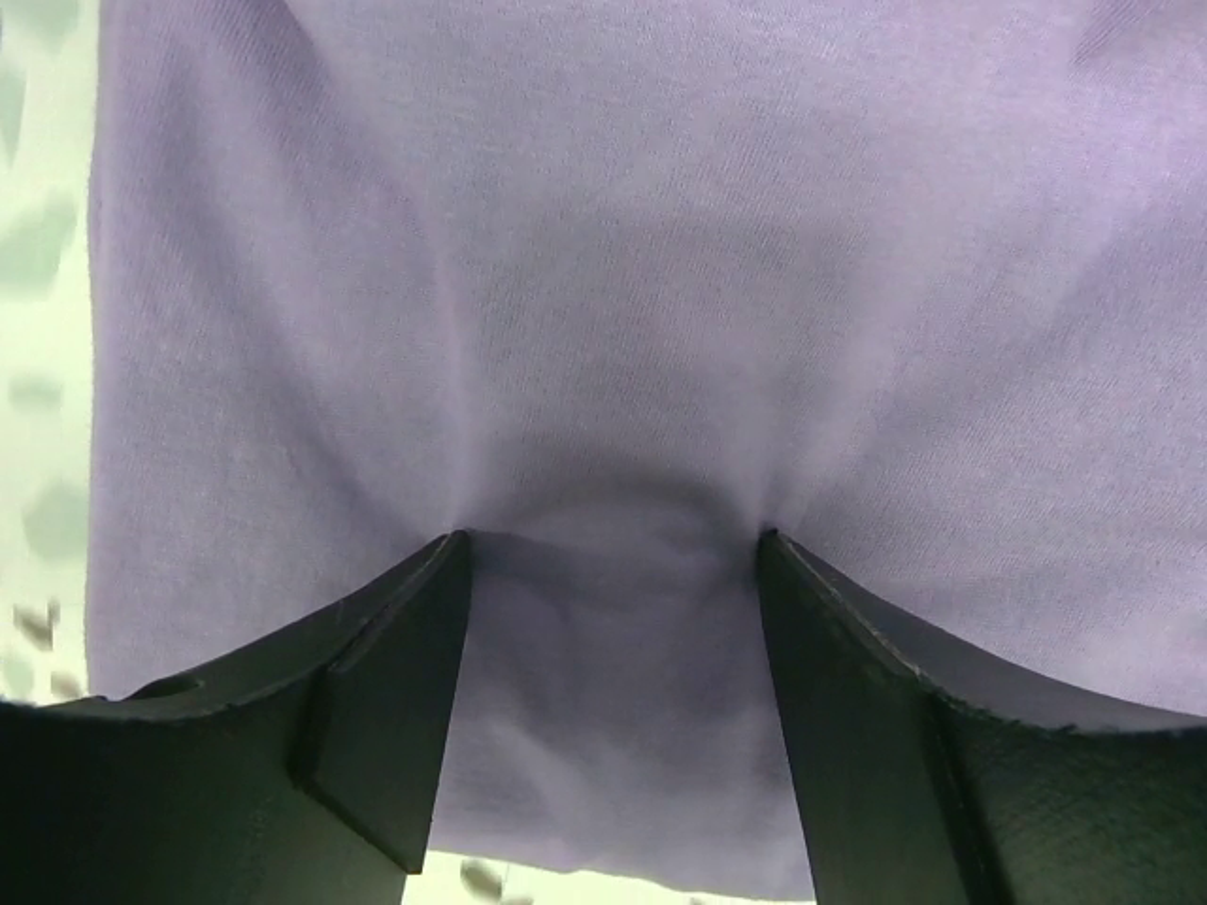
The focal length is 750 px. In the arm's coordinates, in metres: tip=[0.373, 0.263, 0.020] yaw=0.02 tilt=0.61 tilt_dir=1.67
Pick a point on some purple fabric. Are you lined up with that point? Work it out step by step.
Purple fabric: pixel (613, 287)
Going straight down, the gripper lands at: (611, 553)
Gap right in the image ≈ 0.001 m
Gap up in the image ≈ 0.053 m
Image right, in the arm's axes = (cos(yaw), sin(yaw)) = (cos(0.02), sin(0.02)) = (1.000, 0.020)
Image up, in the arm's axes = (-sin(yaw), cos(yaw)) = (-0.020, 1.000)
Move = gap right · image right + gap up · image up = 0.001 · (1.000, 0.020) + 0.053 · (-0.020, 1.000) = (0.000, 0.053) m
Target = tip + move = (0.373, 0.263) + (0.000, 0.053) = (0.373, 0.316) m
Distance to move = √(0.000² + 0.053²) = 0.053 m
Lined up (within 0.02 m)? 0.053 ≥ 0.02, so no
